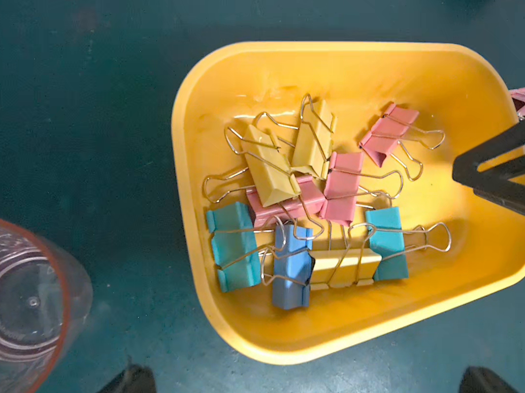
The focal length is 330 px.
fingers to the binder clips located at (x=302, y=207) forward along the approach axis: 14 centimeters
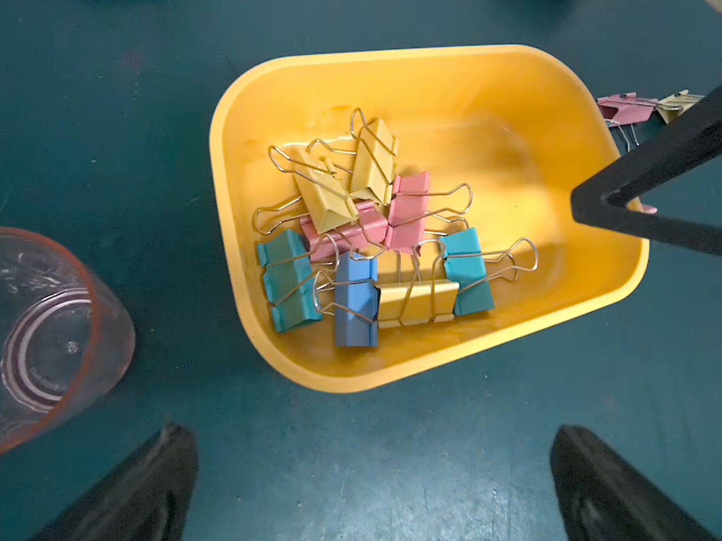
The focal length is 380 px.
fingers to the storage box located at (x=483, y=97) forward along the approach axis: 23 centimeters
